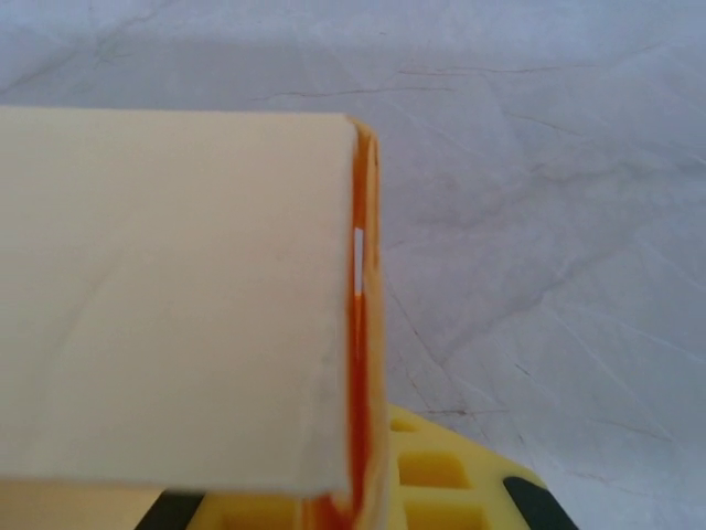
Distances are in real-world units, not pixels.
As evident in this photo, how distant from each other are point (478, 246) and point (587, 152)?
0.049m

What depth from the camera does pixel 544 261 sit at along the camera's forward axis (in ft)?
0.463

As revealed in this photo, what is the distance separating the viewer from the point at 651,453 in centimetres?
13.0

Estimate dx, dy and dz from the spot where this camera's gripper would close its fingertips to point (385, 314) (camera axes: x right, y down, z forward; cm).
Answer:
(1.1, -1.9, 5.1)

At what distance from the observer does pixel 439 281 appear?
0.144 meters

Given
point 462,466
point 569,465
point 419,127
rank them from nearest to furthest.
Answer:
point 462,466 < point 569,465 < point 419,127

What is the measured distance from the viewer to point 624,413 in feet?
0.434

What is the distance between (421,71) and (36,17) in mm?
157

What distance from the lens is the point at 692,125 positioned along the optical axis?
0.469 feet

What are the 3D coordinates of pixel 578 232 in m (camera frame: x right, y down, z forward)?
(0.076, -0.011, 0.141)

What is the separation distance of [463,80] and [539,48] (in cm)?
2.9

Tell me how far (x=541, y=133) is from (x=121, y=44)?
16.2 cm

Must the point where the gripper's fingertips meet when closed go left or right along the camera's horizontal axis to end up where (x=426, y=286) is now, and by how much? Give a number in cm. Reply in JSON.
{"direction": "right", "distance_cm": 2.5}

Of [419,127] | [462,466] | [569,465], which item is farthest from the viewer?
[419,127]

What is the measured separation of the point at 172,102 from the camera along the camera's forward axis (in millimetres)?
163

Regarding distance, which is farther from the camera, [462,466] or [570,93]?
[570,93]

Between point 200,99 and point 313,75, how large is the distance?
0.044m

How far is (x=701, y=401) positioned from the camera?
131 mm

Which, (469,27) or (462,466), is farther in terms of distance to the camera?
(469,27)

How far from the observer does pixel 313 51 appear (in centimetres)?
16.0

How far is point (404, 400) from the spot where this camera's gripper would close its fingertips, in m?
0.050

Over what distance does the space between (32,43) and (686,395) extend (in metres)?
0.268

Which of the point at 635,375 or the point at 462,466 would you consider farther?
the point at 635,375

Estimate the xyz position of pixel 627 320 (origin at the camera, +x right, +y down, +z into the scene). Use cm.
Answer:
(8.8, 1.7, 13.6)

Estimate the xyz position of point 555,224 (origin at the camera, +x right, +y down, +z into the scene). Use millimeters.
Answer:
(69, -14, 143)

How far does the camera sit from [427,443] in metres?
0.071

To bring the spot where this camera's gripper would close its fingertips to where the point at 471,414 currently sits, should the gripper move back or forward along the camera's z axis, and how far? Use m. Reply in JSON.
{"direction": "forward", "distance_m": 0.044}
